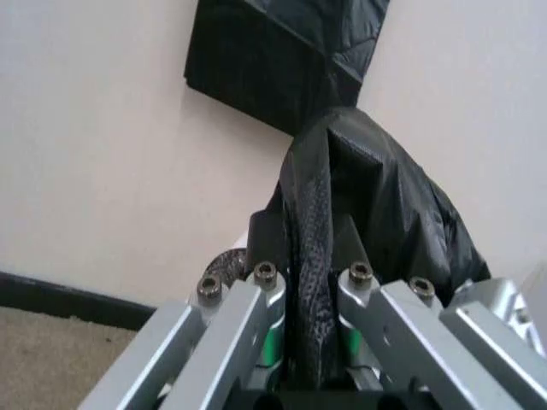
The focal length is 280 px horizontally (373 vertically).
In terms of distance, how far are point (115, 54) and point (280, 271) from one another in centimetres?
48.0

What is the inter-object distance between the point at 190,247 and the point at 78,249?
20.6cm

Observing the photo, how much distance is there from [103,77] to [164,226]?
0.722 ft

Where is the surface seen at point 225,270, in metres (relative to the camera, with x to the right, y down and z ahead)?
(-0.020, 0.020, 0.115)

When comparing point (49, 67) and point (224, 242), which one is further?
point (224, 242)

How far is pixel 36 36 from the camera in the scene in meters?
0.416

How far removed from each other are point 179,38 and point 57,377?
475mm

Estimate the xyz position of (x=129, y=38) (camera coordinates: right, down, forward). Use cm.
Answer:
(-23.1, -20.3, 44.1)

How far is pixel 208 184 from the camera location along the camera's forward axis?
534mm

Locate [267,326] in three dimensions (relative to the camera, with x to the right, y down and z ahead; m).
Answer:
(-0.002, 0.027, 0.083)

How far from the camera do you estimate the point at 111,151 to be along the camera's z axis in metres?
0.484

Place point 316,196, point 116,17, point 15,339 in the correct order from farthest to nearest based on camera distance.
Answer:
point 15,339 > point 116,17 > point 316,196

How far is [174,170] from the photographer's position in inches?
20.27

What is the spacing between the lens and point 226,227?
0.566 metres

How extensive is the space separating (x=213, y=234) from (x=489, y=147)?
63.9cm

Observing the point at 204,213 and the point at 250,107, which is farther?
the point at 204,213

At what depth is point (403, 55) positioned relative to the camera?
0.537m

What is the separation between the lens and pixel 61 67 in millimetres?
434

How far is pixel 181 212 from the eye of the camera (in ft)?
1.770

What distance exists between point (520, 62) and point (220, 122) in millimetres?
639

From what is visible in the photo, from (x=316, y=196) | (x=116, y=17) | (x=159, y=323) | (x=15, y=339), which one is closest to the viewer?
(x=159, y=323)

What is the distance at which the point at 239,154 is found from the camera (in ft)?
1.737

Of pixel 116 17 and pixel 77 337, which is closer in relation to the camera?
pixel 116 17
